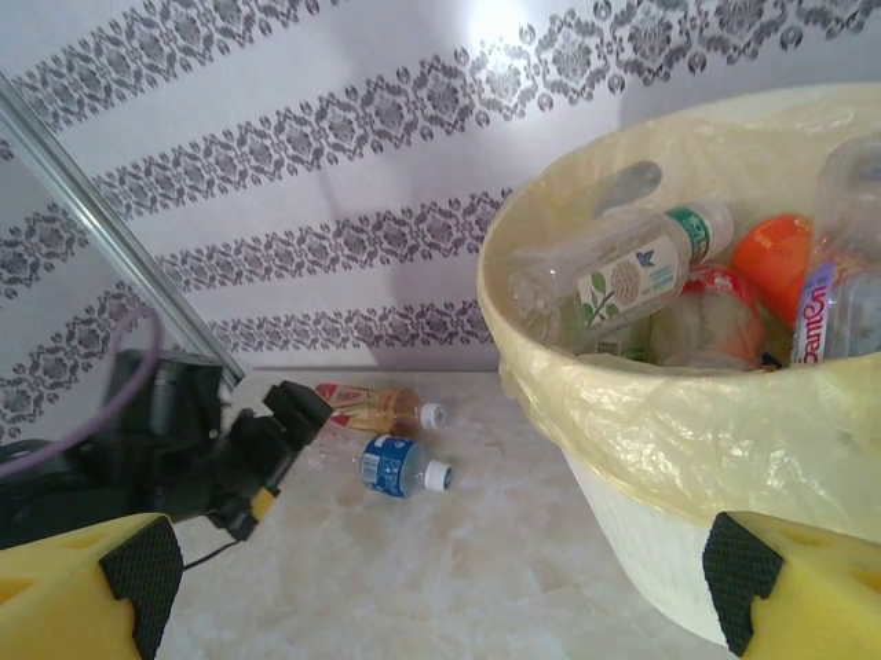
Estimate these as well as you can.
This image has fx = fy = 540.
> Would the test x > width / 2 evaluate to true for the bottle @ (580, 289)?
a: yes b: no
a
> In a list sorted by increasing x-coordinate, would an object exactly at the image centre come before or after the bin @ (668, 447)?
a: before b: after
a
